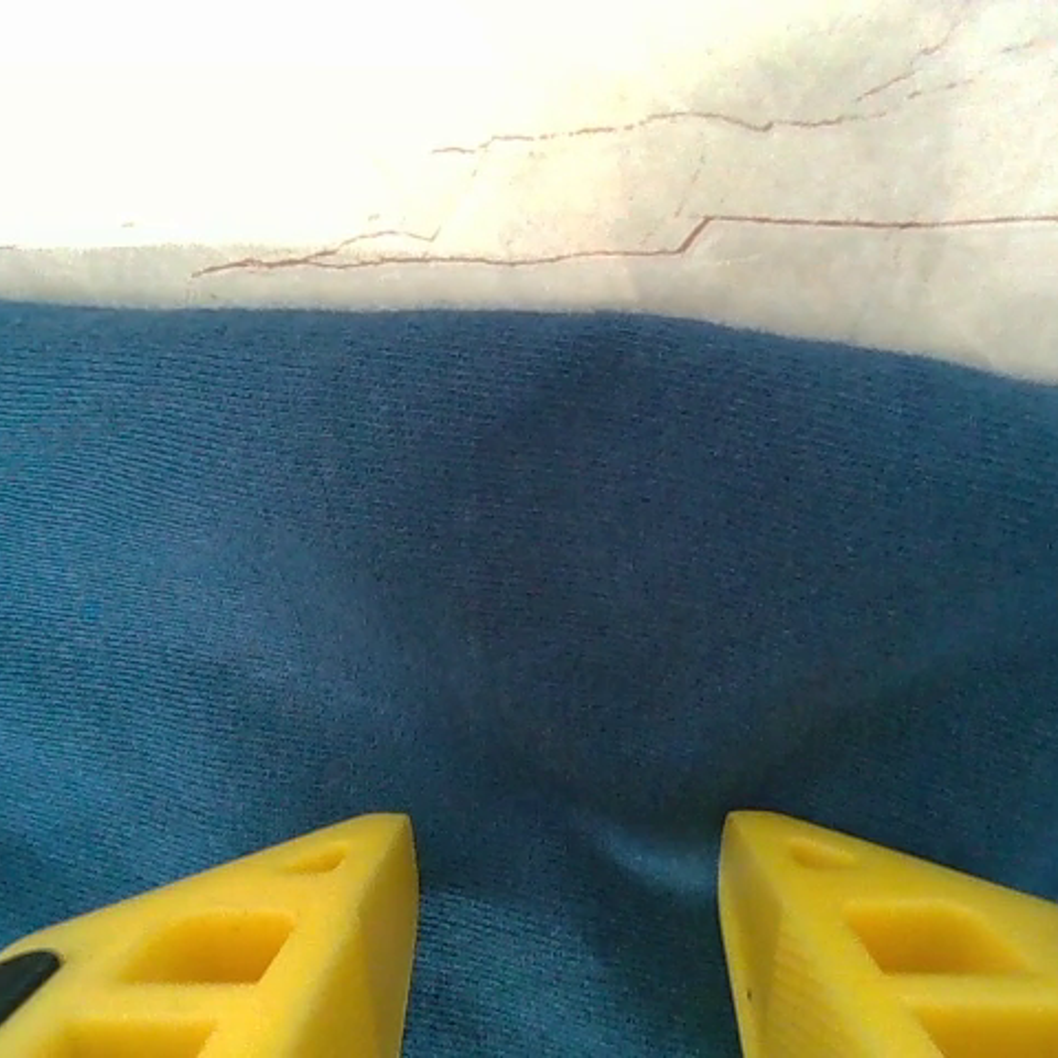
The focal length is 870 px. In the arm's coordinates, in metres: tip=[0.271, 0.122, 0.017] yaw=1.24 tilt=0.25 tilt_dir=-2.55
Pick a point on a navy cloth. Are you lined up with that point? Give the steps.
Navy cloth: at (563, 574)
Where the gripper would land: (569, 847)
Offset right in the image ~ 0.000 m
Offset up in the image ~ 0.032 m
Image right, in the arm's axes = (cos(yaw), sin(yaw)) = (cos(1.24), sin(1.24)) = (0.325, 0.946)
Image up, in the arm's axes = (-sin(yaw), cos(yaw)) = (-0.946, 0.325)
Move = offset right * image right + offset up * image up = 0.000 * (0.325, 0.946) + 0.032 * (-0.946, 0.325) = (-0.030, 0.010) m
Target = tip + move = (0.271, 0.122) + (-0.030, 0.010) = (0.241, 0.132) m
Length of the move = sqrt((-0.030)**2 + 0.010**2) = 0.032 m
Lined up (within 0.02 m)? 0.032 >= 0.02, so no
